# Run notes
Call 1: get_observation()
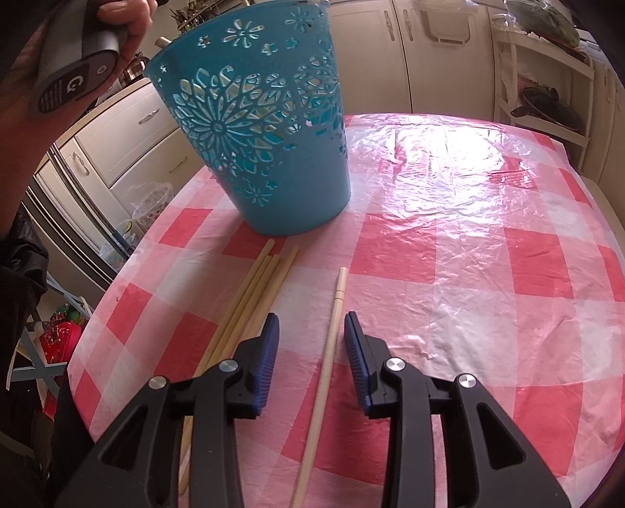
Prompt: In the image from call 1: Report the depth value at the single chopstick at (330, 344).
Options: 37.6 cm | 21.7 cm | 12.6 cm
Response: 12.6 cm

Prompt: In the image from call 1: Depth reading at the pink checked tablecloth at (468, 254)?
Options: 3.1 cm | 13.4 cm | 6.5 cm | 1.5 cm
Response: 13.4 cm

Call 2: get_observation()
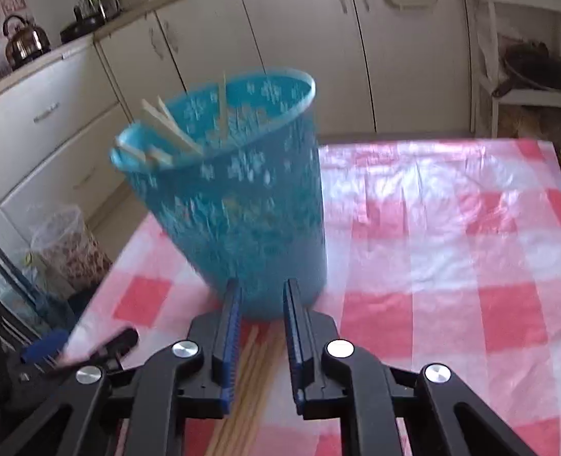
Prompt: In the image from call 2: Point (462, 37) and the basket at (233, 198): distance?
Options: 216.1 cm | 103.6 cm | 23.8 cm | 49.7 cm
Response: 103.6 cm

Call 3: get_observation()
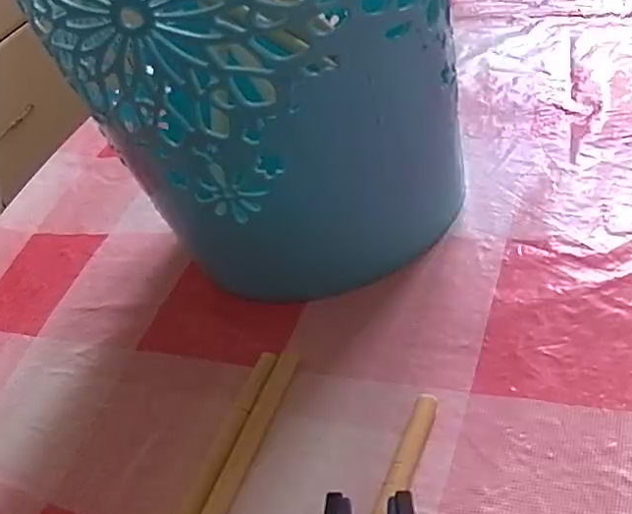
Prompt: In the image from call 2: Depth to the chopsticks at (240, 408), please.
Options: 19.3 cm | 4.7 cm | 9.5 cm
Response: 19.3 cm

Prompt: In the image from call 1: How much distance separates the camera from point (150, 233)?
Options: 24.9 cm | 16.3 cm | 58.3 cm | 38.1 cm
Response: 24.9 cm

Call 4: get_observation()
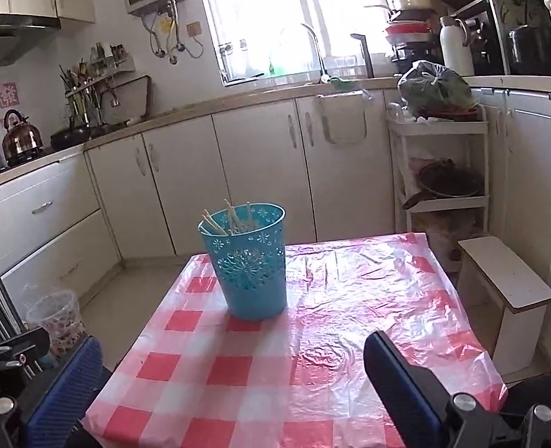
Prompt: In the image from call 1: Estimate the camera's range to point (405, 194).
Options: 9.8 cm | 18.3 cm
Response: 18.3 cm

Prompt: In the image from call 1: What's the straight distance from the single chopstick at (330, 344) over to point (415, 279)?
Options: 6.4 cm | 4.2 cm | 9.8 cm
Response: 6.4 cm

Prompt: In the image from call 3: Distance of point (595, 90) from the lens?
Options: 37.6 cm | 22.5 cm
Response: 22.5 cm

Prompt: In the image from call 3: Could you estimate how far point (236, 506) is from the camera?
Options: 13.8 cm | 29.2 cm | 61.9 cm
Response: 13.8 cm

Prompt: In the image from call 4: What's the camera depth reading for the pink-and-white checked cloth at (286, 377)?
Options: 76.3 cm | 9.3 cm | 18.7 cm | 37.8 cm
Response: 37.8 cm

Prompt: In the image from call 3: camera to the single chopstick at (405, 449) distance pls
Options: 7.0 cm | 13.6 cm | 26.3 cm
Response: 13.6 cm

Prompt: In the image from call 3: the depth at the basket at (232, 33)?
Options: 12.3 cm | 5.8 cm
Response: 12.3 cm

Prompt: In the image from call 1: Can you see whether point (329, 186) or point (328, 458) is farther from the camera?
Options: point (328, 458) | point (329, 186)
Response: point (329, 186)

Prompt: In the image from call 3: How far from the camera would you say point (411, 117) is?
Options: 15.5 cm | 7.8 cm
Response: 15.5 cm

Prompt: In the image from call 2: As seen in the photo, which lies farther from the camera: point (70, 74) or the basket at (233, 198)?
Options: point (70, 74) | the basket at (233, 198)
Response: point (70, 74)

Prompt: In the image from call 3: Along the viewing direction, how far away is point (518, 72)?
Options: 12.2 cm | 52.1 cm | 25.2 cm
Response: 25.2 cm

